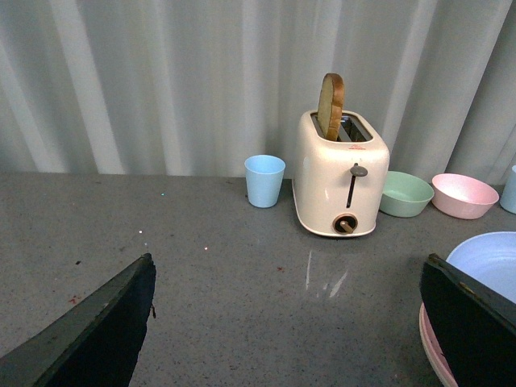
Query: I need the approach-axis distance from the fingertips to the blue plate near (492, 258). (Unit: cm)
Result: 24 centimetres
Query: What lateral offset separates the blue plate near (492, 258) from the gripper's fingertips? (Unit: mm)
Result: right 293 millimetres
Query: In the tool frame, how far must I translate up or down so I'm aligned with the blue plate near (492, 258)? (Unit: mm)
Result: down 202 millimetres
